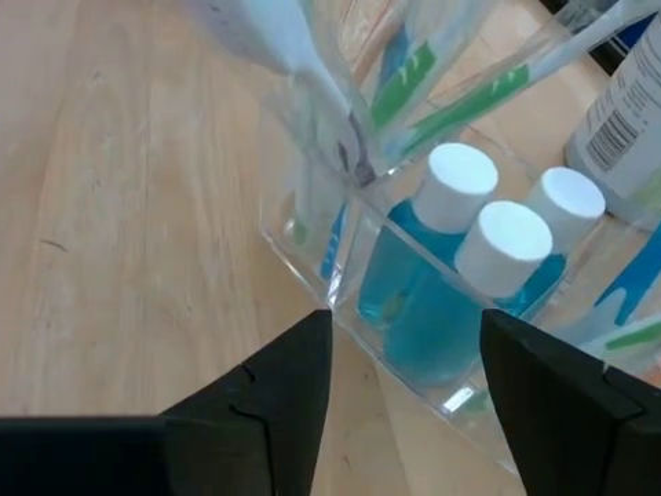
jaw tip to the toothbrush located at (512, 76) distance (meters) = 0.096
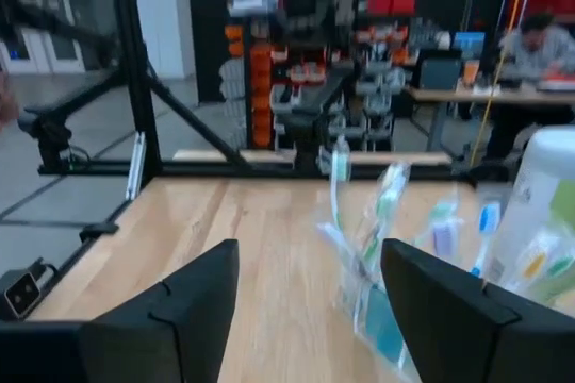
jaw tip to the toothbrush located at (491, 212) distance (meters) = 0.278
